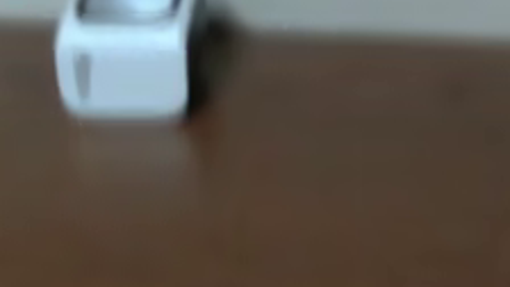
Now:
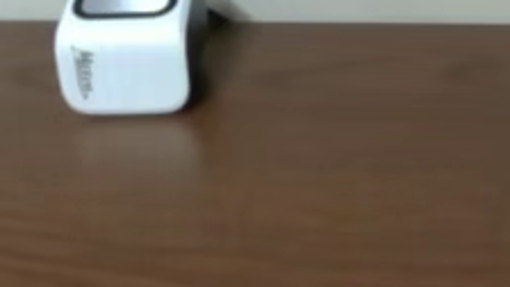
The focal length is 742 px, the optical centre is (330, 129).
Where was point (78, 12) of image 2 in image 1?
[80, 14]
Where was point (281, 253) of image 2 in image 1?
[278, 266]
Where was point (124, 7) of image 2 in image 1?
[125, 11]
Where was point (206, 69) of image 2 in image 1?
[204, 76]
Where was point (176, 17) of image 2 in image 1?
[177, 22]
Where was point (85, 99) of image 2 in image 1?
[83, 103]
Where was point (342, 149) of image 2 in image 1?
[341, 161]
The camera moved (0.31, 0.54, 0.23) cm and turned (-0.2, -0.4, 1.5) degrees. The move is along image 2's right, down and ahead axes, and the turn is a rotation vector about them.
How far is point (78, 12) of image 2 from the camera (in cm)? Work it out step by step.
Same point in image 1: (80, 14)
Lens distortion: small
With the camera's turn undone = (80, 14) rotated by (0.2, 0.4, -1.5) degrees = (83, 18)
Disparity in y = 18 - 12 = 6 px, too small to triangulate
Depth ≈ 48.4 cm
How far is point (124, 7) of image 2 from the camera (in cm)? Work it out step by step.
Same point in image 1: (125, 11)
Lens distortion: small
With the camera's turn undone = (125, 11) rotated by (0.2, 0.4, -1.5) degrees = (127, 14)
Disparity in y = 14 - 7 = 7 px, too small to triangulate
Depth ≈ 48.9 cm
